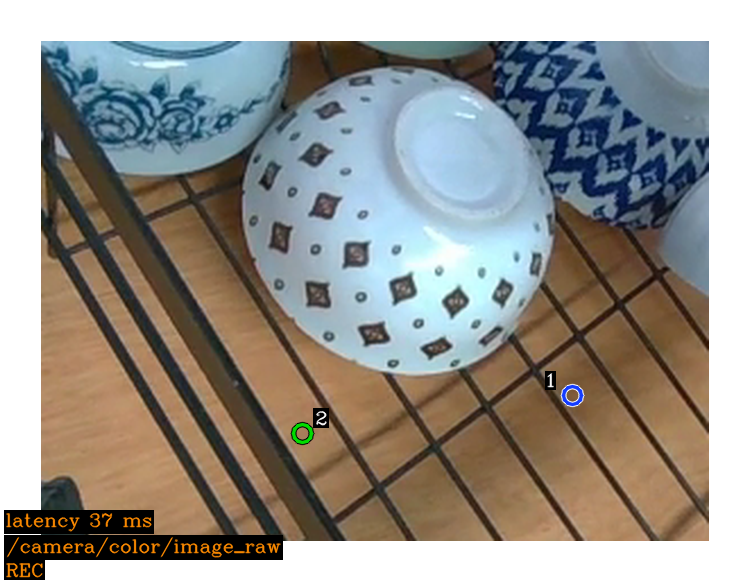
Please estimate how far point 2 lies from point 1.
11.3 cm
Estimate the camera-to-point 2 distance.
31.5 cm
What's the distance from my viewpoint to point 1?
35.9 cm
